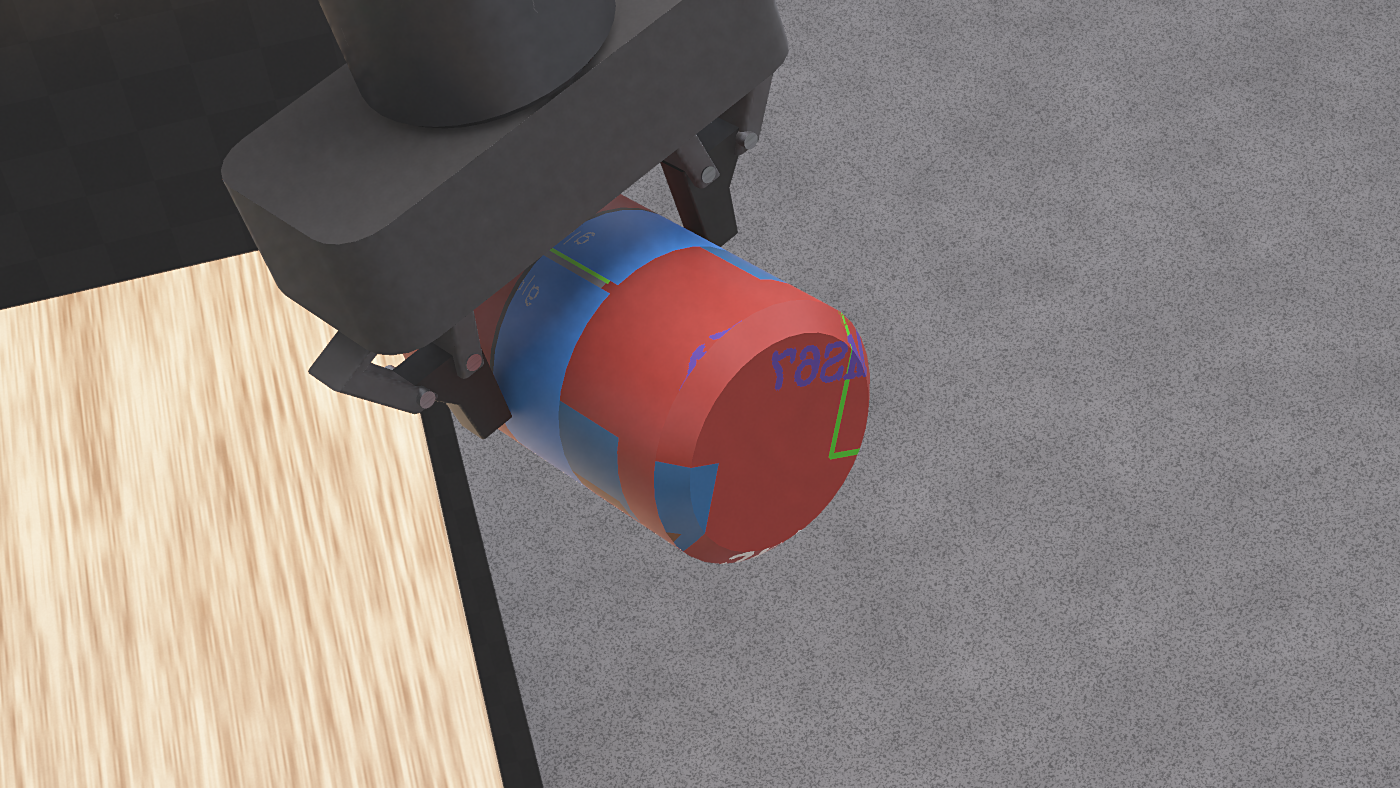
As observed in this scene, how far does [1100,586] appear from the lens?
70.19 inches

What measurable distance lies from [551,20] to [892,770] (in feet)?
3.860

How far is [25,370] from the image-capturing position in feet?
3.573

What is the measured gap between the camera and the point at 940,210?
2.022 m

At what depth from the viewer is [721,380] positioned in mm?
614

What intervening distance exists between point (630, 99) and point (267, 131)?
0.085 metres

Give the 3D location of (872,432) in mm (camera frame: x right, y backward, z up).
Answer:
(123, -1887, -27)

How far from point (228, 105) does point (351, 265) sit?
2.193 feet

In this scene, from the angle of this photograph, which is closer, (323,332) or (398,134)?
(398,134)

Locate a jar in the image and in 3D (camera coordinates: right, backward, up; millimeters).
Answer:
[679,382], at (-5, -614, 3)

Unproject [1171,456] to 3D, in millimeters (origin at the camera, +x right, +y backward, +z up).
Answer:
(330, -1849, -44)

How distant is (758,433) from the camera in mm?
628

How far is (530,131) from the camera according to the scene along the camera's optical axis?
0.595 metres

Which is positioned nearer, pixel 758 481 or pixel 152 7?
pixel 758 481

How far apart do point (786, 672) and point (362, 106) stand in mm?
1181

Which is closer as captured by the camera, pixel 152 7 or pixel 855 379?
pixel 855 379

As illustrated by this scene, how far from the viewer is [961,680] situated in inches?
68.65

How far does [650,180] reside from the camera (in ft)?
6.793
